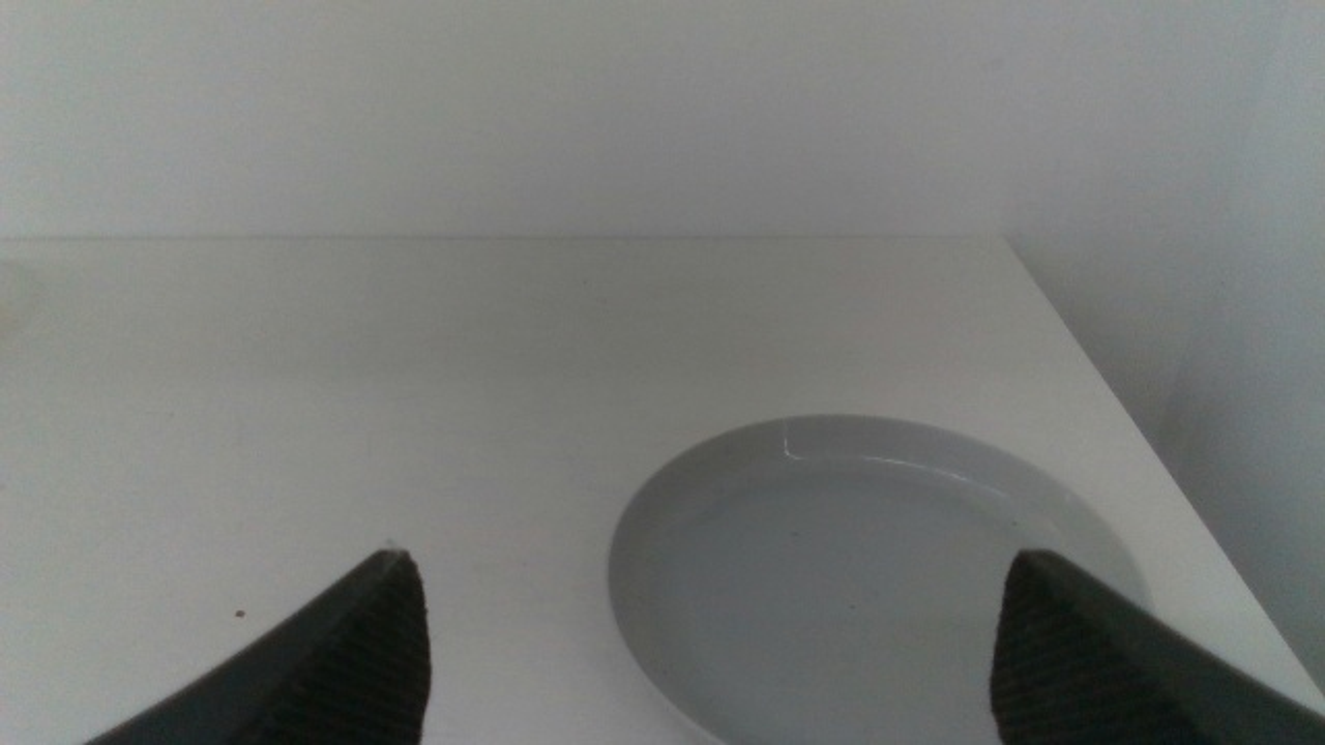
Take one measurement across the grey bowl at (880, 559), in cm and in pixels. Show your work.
True span: about 18.9 cm
Opposite edges: (609, 580), (1143, 580)
Span in pixels = 1143 - 609 = 534 px
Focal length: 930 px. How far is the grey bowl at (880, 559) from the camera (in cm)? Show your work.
Depth = focal length * true span / span in pixels = 930 * 18.9 / 534 = 32.9 cm
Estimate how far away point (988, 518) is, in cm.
37.5
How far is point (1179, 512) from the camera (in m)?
0.380
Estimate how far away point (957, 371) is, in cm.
48.0
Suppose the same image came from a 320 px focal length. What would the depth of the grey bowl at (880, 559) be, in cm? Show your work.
Depth = focal length * true span / span in pixels = 320 * 18.9 / 534 = 11.3 cm
